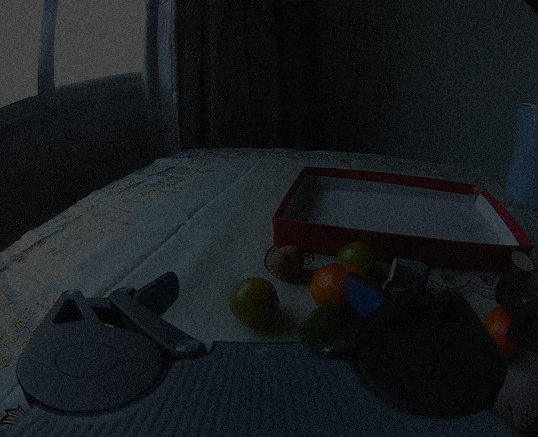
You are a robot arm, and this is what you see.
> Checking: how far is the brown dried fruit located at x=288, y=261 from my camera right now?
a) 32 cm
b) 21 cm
b
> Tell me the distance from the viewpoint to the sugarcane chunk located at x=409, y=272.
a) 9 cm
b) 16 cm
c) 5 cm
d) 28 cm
b
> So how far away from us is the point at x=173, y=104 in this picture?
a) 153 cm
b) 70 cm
b
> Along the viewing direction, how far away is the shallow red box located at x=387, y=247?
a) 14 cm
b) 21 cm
b
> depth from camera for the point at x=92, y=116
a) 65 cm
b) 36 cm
a
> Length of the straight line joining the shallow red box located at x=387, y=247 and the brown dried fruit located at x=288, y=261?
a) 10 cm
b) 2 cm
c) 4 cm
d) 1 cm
a
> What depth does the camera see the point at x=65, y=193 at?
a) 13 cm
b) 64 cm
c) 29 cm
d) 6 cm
b
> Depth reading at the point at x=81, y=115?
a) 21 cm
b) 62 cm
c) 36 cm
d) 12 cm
b
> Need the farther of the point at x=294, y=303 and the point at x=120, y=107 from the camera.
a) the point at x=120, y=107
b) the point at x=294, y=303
a
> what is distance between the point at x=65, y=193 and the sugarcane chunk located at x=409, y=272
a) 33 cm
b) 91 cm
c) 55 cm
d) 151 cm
b
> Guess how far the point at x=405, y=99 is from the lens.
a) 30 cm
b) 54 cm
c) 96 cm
c
